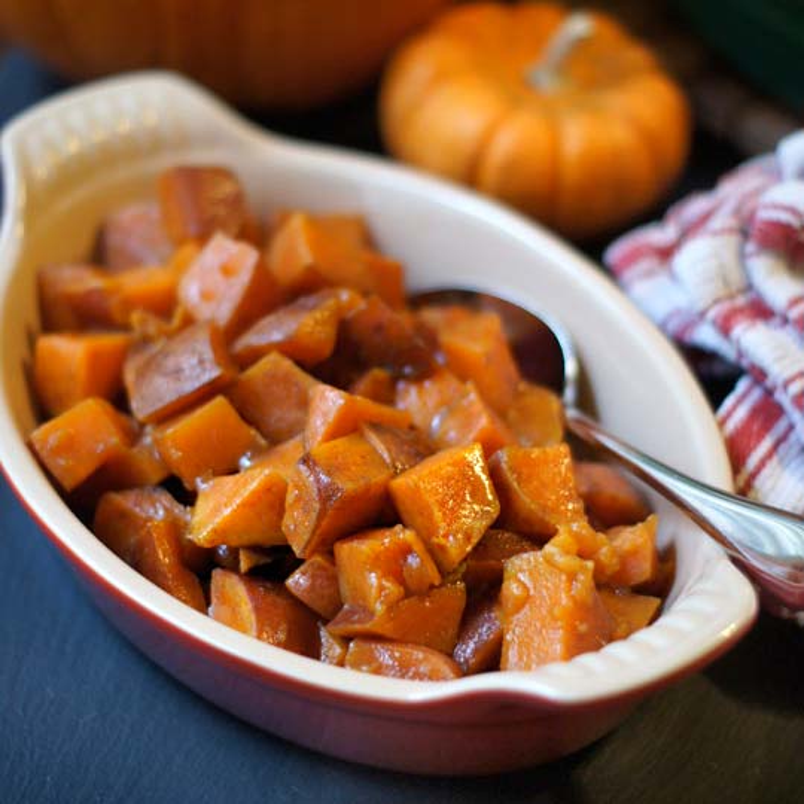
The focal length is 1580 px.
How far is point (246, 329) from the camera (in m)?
0.397
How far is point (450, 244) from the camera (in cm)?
43.9
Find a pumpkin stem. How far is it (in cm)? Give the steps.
Position in the image: (560, 51)
Opposite edges: (535, 87), (585, 12)
Span in the image = √((585 - 535)² + (87 - 12)²) = 90 px
Actual span ≈ 2.7 cm
Depth = focal length · actual span / span in the image = 1580 · 2.7 / 90 = 47.4 cm
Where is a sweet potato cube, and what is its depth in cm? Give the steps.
Position in the image: (408, 618)
Opposite edges: (328, 627), (462, 614)
Span in the image = √((462 - 328)² + (627 - 614)²) = 135 px
Actual span ≈ 2.9 cm
Depth = focal length · actual span / span in the image = 1580 · 2.9 / 135 = 33.9 cm
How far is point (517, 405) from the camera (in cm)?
40.0
